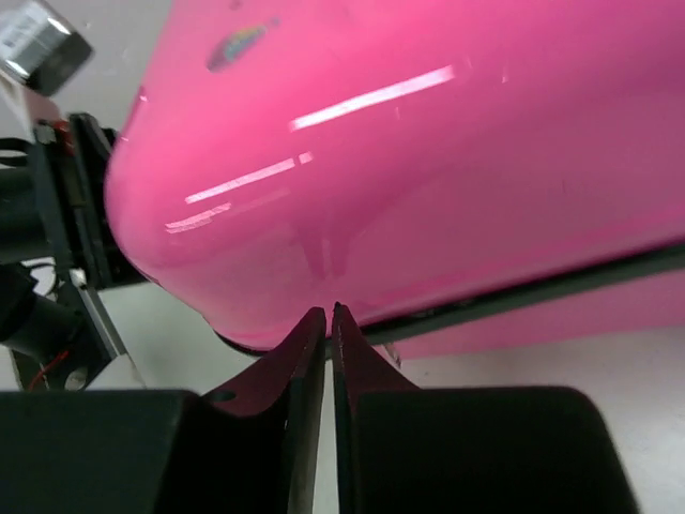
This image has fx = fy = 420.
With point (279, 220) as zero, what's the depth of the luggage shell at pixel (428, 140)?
-20mm
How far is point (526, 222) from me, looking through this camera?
142mm
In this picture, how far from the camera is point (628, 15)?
102mm
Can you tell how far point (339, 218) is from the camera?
144mm
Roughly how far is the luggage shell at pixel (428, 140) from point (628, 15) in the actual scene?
56mm
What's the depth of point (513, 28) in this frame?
110mm
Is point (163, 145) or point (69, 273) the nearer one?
Point (163, 145)
